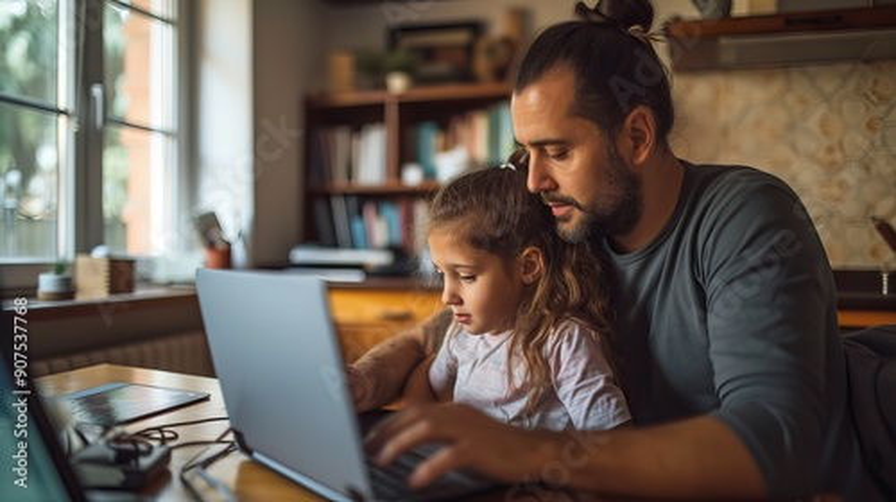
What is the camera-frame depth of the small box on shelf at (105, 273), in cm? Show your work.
Edge pixels: (75, 276), (134, 276)
True span across the view ≈ 17.2 cm
Span in pixels = 134 - 75 = 59 px
Focal length ≈ 730 px
Distance = focal length * true span / span in pixels = 730 * 17.2 / 59 = 212.8 cm
